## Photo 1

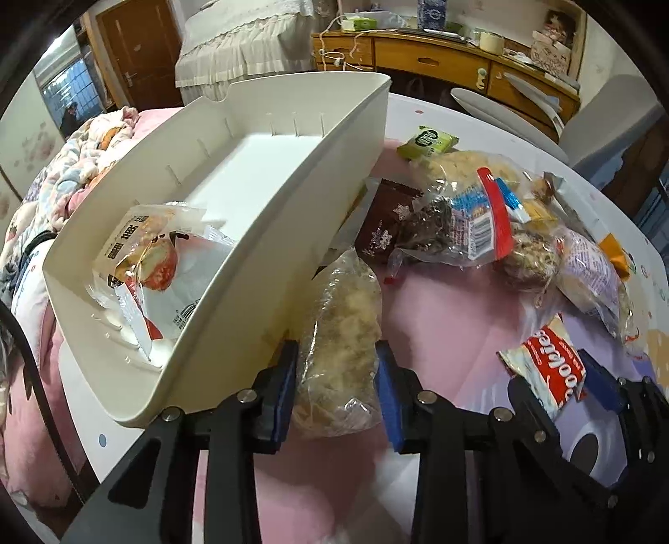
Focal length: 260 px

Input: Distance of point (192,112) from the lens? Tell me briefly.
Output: Maybe 9.7 inches.
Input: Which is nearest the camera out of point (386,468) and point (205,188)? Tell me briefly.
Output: Point (386,468) is nearer.
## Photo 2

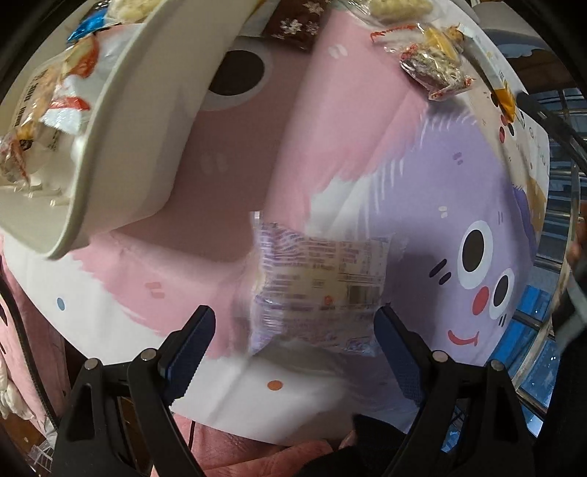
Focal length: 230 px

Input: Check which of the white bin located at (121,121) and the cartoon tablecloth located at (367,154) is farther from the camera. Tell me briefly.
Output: The cartoon tablecloth is the more distant one.
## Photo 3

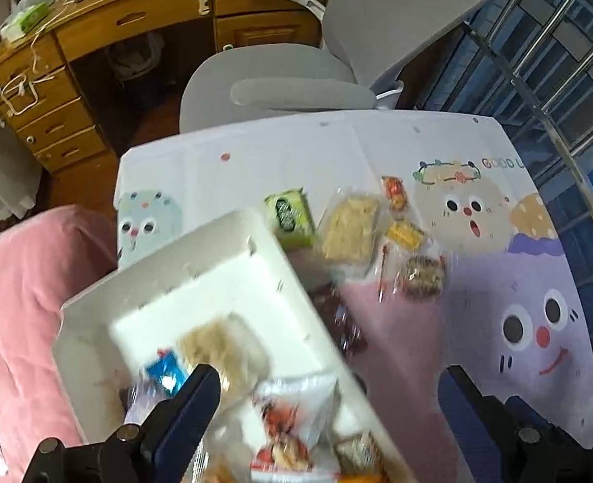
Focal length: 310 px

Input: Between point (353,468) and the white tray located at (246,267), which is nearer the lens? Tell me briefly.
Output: I'd say point (353,468).
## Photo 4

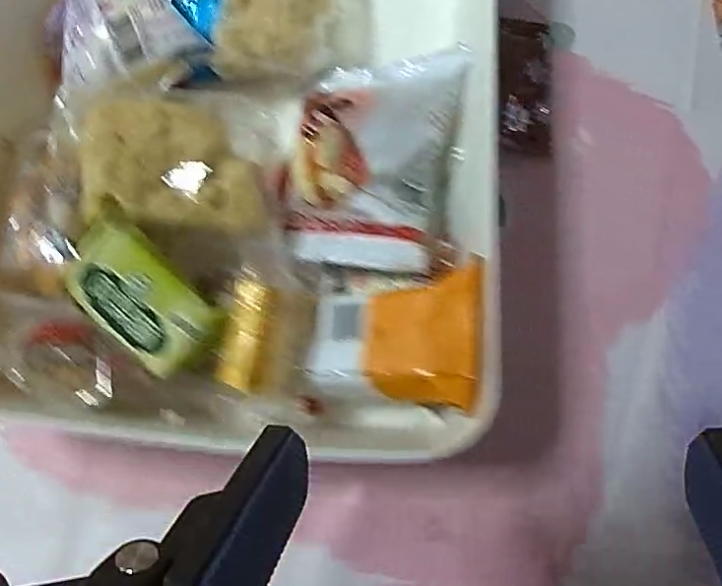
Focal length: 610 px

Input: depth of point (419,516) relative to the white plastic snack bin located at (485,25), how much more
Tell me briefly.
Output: By about 1.5 inches.
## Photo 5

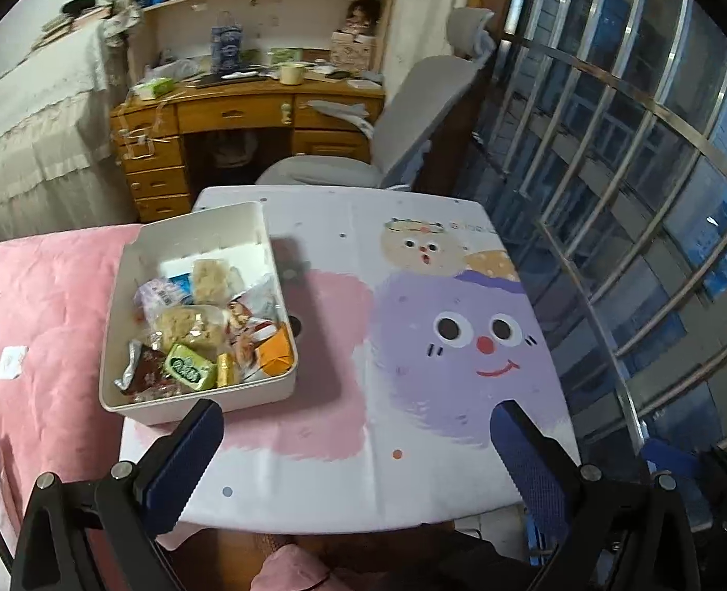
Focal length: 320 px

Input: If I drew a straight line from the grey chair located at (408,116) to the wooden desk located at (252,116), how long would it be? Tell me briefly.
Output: They're about 26.3 inches apart.
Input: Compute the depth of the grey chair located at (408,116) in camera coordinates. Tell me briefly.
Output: 31.8 inches.
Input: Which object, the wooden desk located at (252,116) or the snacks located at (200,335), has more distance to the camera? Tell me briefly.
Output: The wooden desk.
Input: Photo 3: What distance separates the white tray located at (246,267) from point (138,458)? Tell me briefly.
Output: It comes to 11.4 inches.
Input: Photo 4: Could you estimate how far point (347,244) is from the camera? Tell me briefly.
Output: 9.4 inches from the camera.
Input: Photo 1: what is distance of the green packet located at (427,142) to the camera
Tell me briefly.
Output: 8.5 inches or so.
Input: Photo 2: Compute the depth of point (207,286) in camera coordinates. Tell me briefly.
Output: Its depth is about 5.4 inches.
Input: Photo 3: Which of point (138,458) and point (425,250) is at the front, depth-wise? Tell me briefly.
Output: It's point (138,458).
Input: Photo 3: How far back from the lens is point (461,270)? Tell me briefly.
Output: Looks like 14.6 inches.
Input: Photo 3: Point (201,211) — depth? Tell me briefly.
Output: That's 14.8 inches.
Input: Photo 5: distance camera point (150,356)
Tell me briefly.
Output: The depth is 12.8 inches.
